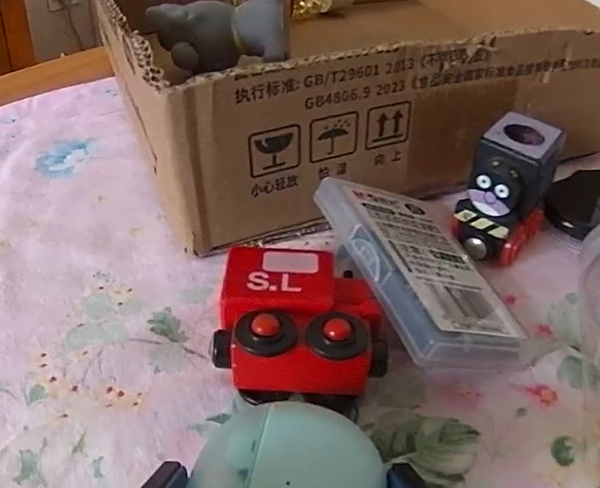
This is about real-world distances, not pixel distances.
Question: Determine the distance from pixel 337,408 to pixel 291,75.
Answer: 11.4cm

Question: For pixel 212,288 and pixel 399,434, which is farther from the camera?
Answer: Pixel 212,288

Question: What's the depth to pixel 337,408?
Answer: 18.6cm

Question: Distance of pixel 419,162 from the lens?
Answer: 25.9cm

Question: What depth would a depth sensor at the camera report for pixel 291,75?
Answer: 20.7cm

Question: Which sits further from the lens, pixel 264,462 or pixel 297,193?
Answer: Pixel 297,193

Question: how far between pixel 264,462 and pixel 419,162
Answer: 16.5cm

